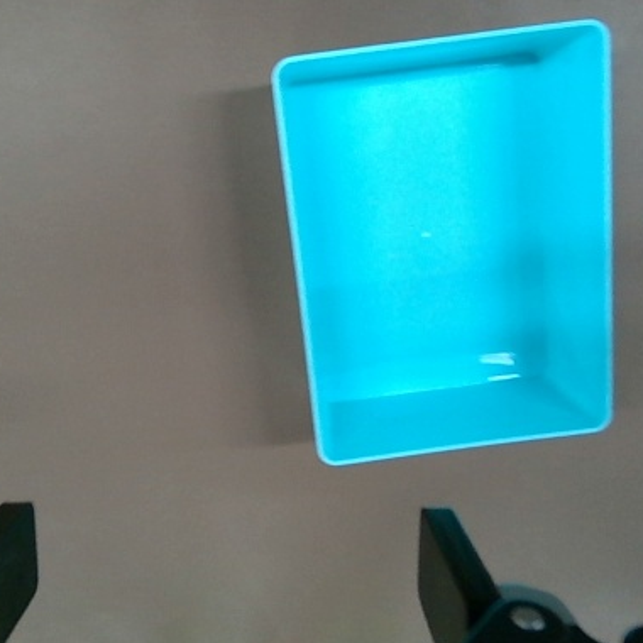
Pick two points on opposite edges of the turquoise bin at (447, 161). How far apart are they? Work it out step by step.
True size ≈ 25.8 cm
Edges: (295, 262), (610, 224)
Apparent size = √((610 − 295)² + (262 − 224)²) = 317 px
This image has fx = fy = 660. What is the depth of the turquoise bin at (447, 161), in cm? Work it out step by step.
Depth = focal length × true size / apparent size = 660 × 25.8 / 317 = 53.7 cm
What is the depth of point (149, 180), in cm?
58.0
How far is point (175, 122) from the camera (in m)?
0.569
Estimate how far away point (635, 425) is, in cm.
64.1
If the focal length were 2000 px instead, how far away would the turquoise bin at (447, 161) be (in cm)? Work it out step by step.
Depth = focal length × true size / apparent size = 2000 × 25.8 / 317 = 162.8 cm
